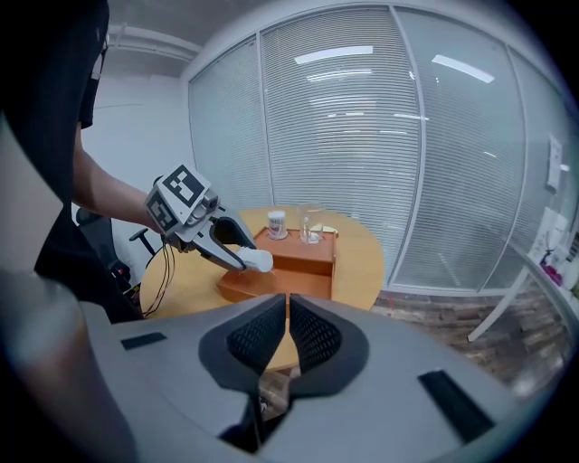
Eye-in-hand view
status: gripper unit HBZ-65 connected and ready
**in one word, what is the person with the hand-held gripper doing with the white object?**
grasping

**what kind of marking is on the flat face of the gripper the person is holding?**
it has a black and white square marker, a bit like a chunky qr code.

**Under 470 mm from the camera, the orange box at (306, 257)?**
yes

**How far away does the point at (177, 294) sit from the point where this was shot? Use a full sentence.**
The distance between the lens and the point at (177, 294) is 295 mm.

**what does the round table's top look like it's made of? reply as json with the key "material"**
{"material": "wood"}

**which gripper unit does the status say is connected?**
unit HBZ-65

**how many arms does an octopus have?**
eight arms

